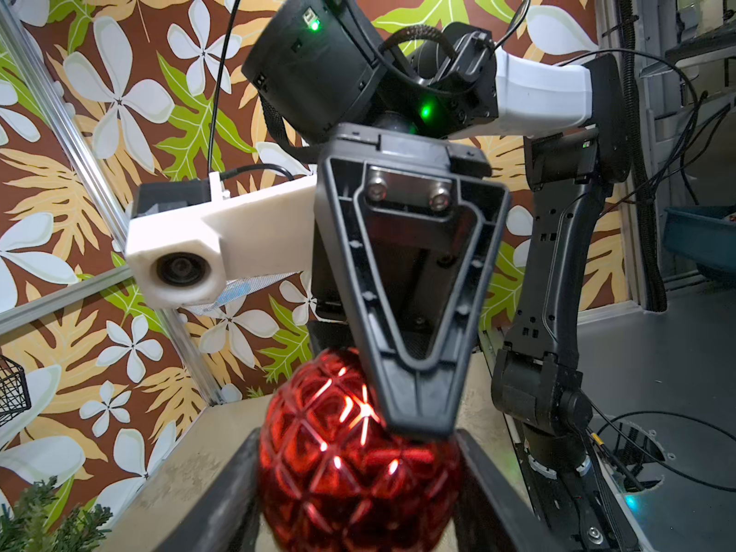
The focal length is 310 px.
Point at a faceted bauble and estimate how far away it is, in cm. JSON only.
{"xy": [350, 492], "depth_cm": 6.5}
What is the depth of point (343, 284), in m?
0.085
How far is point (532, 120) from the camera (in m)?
0.265
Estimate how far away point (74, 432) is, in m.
0.579
